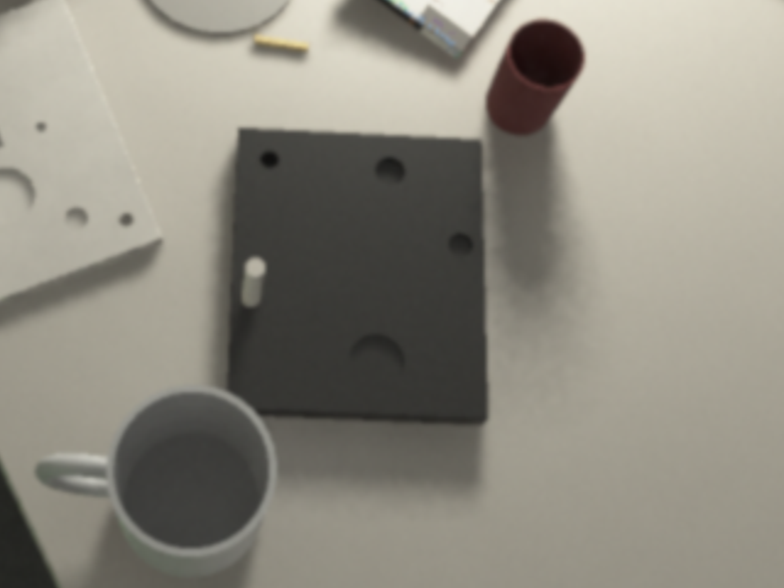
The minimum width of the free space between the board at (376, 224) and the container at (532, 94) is 0.019 m.
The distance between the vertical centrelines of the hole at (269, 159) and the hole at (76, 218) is 0.110 m.
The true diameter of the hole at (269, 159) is 0.011 m.
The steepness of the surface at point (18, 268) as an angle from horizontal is 0°.
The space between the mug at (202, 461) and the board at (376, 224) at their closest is 0.011 m.
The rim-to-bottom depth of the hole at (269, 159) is 0.013 m.
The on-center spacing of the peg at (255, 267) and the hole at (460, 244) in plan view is 0.118 m.
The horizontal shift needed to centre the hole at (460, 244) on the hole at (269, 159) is 0.114 m.
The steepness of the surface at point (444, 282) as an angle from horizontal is 0°.
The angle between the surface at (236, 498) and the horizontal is 0°.
